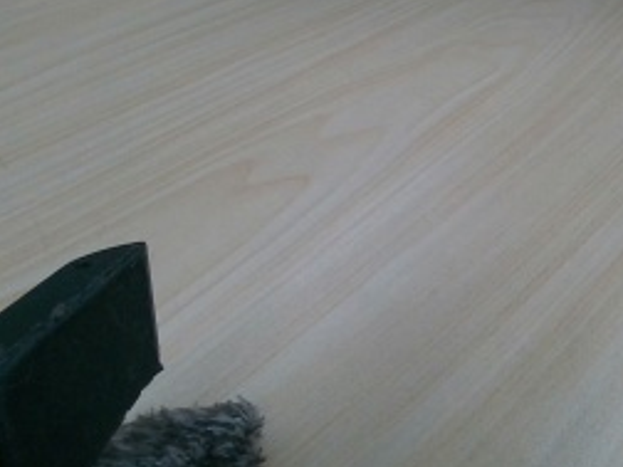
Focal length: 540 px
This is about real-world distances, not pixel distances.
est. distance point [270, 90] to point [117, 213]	86 millimetres.
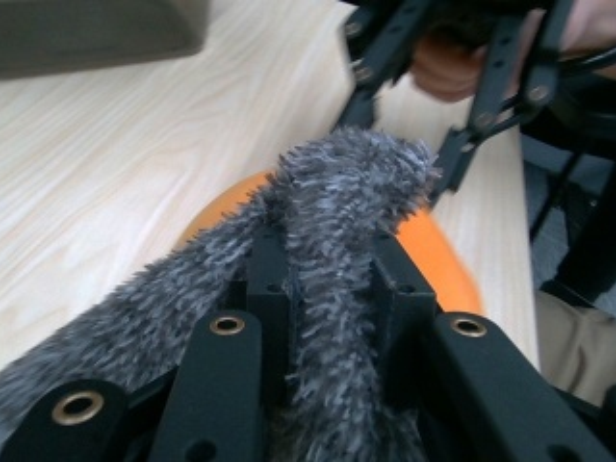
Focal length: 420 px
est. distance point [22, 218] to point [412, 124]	289 millimetres.
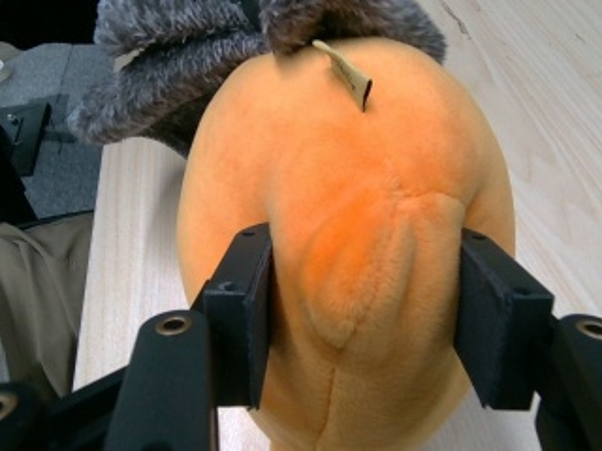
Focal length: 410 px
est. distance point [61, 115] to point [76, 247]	1185 millimetres.
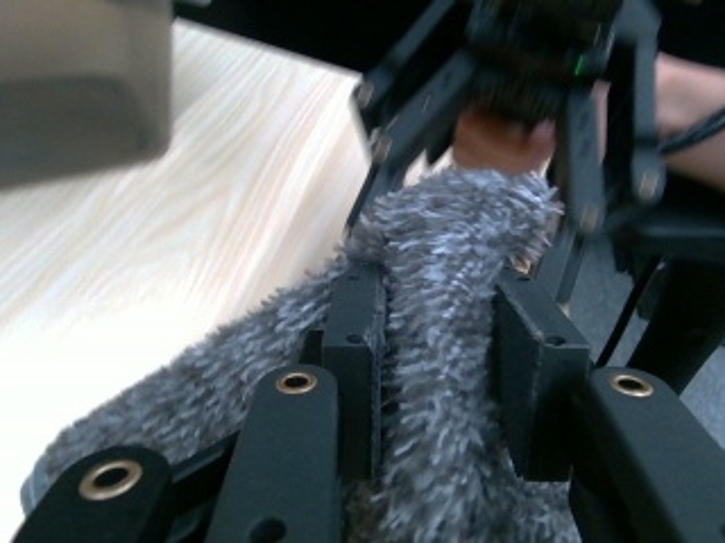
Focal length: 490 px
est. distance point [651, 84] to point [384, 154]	90 millimetres.
